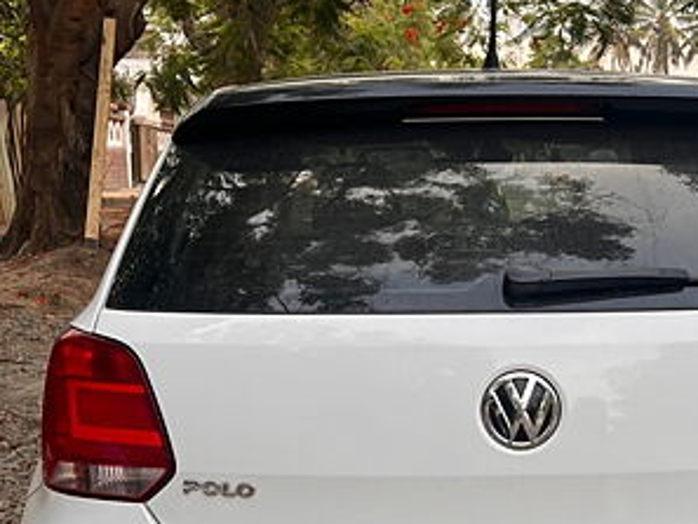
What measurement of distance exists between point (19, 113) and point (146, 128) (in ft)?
65.3

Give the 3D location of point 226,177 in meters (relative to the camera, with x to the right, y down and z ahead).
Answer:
(-0.22, -0.15, 2.11)

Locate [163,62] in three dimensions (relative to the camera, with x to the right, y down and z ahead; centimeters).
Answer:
(-248, -268, 1582)

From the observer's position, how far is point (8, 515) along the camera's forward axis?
426cm

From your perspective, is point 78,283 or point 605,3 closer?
point 78,283

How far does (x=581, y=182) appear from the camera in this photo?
79.1 inches

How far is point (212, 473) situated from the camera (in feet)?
5.92

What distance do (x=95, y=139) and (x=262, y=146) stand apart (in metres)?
8.41

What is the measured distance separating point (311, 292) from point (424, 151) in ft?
1.21

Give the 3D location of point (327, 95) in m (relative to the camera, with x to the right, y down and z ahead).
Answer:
(-0.04, -0.31, 2.12)

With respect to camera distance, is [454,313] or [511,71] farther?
[511,71]

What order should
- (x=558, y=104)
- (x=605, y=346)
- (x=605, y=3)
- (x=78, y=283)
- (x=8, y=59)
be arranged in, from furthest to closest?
(x=8, y=59) → (x=605, y=3) → (x=78, y=283) → (x=558, y=104) → (x=605, y=346)

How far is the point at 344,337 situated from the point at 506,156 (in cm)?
50

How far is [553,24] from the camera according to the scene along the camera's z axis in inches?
510

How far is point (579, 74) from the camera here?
2.34 m

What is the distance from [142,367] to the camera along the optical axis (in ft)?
6.10

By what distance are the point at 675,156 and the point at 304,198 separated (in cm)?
69

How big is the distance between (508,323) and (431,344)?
0.43 feet

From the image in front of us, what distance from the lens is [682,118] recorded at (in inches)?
81.7

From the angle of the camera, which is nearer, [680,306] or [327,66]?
[680,306]

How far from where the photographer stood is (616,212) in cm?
196

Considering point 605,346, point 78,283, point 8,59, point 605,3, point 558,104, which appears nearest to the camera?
point 605,346

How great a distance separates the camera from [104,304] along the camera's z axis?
1.99 m
